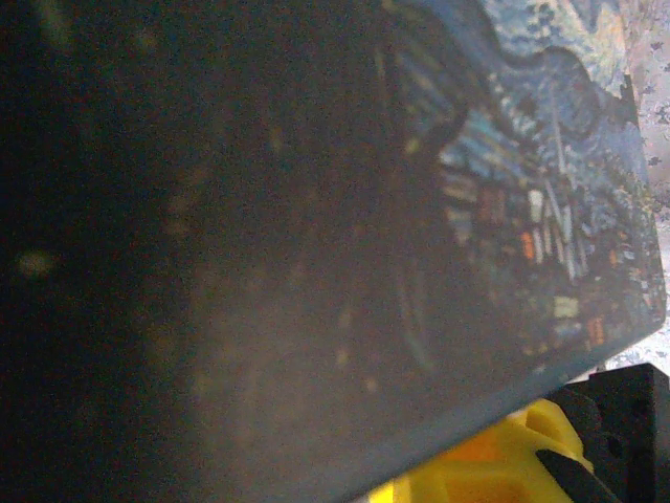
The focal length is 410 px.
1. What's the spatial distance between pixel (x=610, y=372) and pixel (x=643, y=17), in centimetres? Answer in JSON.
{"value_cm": 47}
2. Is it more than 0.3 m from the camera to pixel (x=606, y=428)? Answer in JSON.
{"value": false}
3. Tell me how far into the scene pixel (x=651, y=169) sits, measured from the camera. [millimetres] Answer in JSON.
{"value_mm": 543}
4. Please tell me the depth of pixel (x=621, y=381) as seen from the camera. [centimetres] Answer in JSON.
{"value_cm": 14}
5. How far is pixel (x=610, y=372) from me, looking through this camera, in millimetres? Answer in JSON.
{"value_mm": 144}
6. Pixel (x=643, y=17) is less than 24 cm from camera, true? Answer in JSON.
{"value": false}
